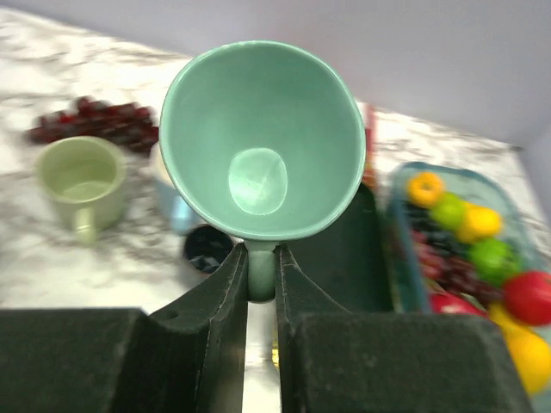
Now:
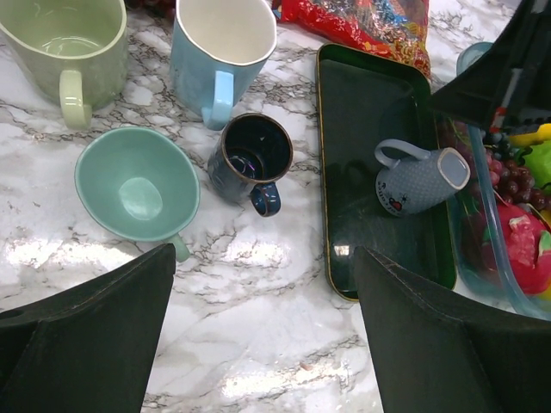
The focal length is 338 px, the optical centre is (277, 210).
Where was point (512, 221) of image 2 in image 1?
[445, 308]
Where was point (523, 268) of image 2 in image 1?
hidden
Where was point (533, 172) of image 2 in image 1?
[477, 266]
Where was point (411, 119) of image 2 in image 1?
[363, 223]
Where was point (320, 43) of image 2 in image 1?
hidden
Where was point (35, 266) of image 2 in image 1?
hidden
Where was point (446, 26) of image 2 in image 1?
[397, 148]
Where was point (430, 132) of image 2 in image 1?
[378, 233]
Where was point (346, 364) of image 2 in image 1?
out of view
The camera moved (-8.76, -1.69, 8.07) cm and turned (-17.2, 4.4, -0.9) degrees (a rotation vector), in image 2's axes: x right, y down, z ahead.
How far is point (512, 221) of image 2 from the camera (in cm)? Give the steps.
In image 1: (445, 308)
Lens distortion: small
Without the rotation = (445, 308) rotated by (17.2, -4.4, 0.9) degrees = (407, 205)
Parallax in x = 407 - 512 = -105 px
Pixels from centre = 407 - 277 = 130 px
Depth = (focal length * move right - pixels from centre * move ahead) / parallax = (338 * (-8.76) - 130 * 8.07) / (-105) = (-2960.88 - 1049.1) / (-105) = -4009.98 / (-105) = 38.2 cm
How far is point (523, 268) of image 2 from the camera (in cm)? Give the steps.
In image 1: hidden, so can't triangulate
Depth by eye ≈ 38.0 cm
